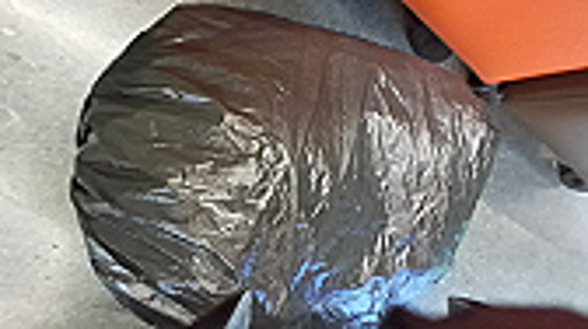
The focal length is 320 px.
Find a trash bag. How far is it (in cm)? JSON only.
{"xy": [285, 159], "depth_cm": 20.2}
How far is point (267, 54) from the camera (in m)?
0.220
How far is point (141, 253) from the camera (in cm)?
18.9
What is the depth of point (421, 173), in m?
0.254
